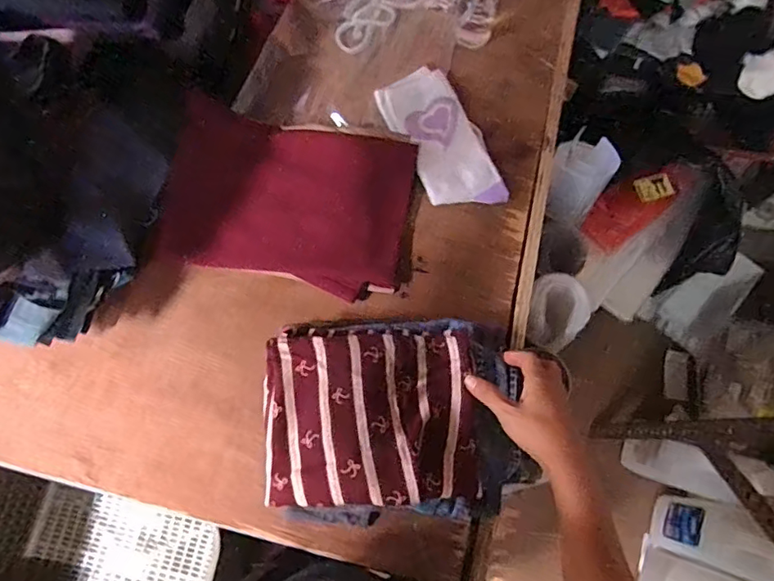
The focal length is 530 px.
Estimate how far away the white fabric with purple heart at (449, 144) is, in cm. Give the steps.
Endpoints: (419, 68), (497, 204)
Physical span ≈ 19.1 cm
Span in pixels = √((497 - 419)² + (204 - 68)²) = 157 px
Distance from the camera = focal length × physical span / span in pixels = 530 × 19.1 / 157 = 64.5 cm
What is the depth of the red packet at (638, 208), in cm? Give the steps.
Endpoints: (586, 239), (686, 164)
Physical span ≈ 24.5 cm
Span in pixels = √((686 - 586)² + (239 - 164)²) = 125 px
Distance from the camera = focal length × physical span / span in pixels = 530 × 24.5 / 125 = 103.9 cm
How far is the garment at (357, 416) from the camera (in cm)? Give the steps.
Endpoints: (264, 416), (474, 416)
Physical span ≈ 20.8 cm
Span in pixels = 474 - 264 = 210 px
Distance from the camera = focal length × physical span / span in pixels = 530 × 20.8 / 210 = 52.5 cm
